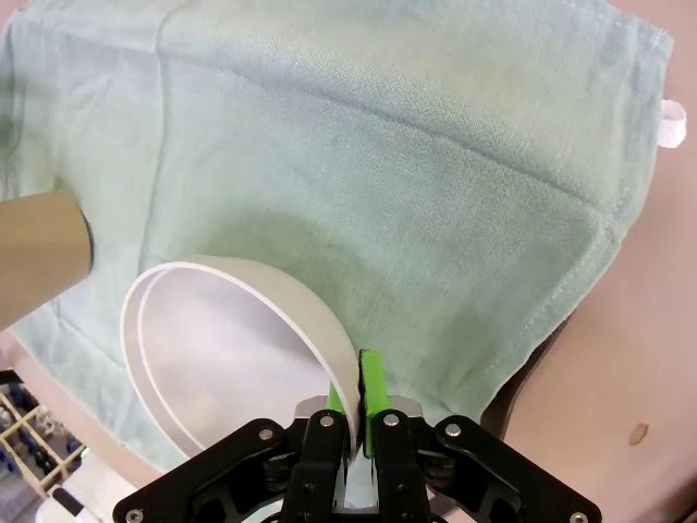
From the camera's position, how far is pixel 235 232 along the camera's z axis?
181 mm

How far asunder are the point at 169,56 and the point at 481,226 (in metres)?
0.161

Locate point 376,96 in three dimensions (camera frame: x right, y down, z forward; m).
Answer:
(0.008, -0.062, 0.133)

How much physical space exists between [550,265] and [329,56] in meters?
0.112

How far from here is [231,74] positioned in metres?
0.150

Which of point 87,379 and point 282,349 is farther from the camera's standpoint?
point 87,379

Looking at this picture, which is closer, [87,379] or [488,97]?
[488,97]

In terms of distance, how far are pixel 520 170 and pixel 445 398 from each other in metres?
0.107

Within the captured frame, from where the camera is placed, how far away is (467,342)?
161mm

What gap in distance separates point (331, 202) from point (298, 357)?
6.7 centimetres

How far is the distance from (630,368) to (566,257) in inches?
3.19

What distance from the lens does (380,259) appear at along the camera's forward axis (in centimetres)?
16.1

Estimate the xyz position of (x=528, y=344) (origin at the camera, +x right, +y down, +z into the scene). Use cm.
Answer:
(6.6, 2.8, 13.7)

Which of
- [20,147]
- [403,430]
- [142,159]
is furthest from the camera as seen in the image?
[20,147]

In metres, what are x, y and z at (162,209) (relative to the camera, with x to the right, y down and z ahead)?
(-0.101, -0.032, 0.192)

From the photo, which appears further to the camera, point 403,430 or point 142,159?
point 142,159

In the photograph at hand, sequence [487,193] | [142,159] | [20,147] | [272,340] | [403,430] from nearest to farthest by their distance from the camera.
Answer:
[403,430], [487,193], [272,340], [142,159], [20,147]

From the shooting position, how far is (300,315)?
11.9 cm

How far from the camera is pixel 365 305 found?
171 millimetres

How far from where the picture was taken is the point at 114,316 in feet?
0.784

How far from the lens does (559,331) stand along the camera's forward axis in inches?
6.11

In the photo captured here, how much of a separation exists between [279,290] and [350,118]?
2.73 inches

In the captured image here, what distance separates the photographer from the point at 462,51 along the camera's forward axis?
0.131 meters
